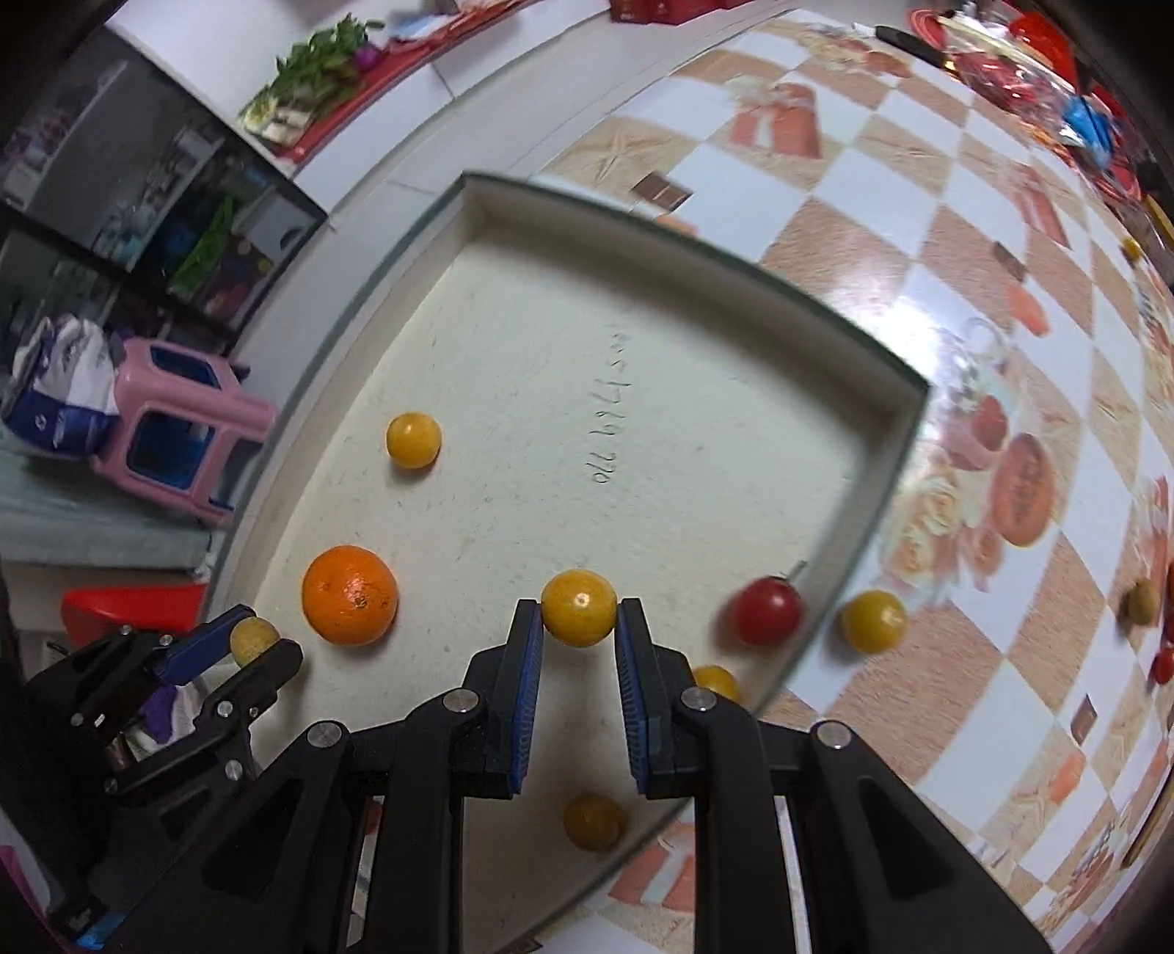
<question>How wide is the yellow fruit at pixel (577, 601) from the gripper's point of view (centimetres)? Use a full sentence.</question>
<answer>A grasp on the yellow fruit at pixel (577, 601) requires a jaw opening of about 2.0 centimetres.</answer>
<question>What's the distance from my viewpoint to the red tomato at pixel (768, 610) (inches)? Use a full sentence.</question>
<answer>The depth of the red tomato at pixel (768, 610) is 5.1 inches.</answer>
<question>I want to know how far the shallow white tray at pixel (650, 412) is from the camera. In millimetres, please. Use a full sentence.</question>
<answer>The estimated depth of the shallow white tray at pixel (650, 412) from the camera is 161 millimetres.</answer>
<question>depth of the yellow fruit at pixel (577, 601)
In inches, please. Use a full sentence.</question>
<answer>The estimated depth of the yellow fruit at pixel (577, 601) from the camera is 4.6 inches.</answer>
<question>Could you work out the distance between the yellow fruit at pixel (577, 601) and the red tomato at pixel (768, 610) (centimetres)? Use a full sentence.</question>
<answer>From the yellow fruit at pixel (577, 601) to the red tomato at pixel (768, 610) it is 6.1 centimetres.</answer>
